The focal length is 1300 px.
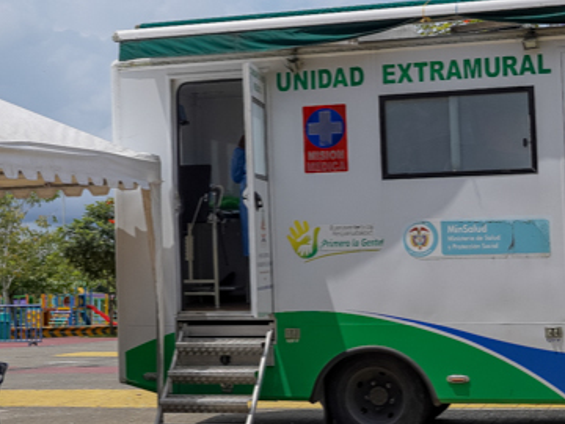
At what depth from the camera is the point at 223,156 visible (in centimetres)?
1255

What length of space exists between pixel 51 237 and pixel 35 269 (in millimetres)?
1088

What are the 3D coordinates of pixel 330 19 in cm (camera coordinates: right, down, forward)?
(38, -153, 1025)

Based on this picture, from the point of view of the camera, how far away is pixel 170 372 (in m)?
10.5

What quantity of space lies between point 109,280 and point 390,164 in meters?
24.1

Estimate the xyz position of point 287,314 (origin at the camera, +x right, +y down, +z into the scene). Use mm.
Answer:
(42, 811, 10468)

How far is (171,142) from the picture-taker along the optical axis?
10842mm

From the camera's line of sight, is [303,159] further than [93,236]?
No

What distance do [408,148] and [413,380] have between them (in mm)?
1805

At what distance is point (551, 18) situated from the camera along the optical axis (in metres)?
9.76

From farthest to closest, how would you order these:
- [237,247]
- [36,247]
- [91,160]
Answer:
[36,247]
[237,247]
[91,160]

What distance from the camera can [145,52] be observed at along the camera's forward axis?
35.6ft

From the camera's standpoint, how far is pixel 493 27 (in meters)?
9.92

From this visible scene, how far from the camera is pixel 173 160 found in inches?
425

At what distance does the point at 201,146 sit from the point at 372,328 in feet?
10.3

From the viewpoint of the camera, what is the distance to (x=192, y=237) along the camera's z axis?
11.4 meters

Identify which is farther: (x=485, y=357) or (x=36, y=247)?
(x=36, y=247)

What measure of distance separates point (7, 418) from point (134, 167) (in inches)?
176

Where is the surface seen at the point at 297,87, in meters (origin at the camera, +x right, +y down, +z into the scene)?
(0.12, -1.01, 10.53)

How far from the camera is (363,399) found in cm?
1052

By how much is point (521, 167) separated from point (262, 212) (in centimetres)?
206

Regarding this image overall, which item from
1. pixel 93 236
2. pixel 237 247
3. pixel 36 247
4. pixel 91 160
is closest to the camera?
pixel 91 160
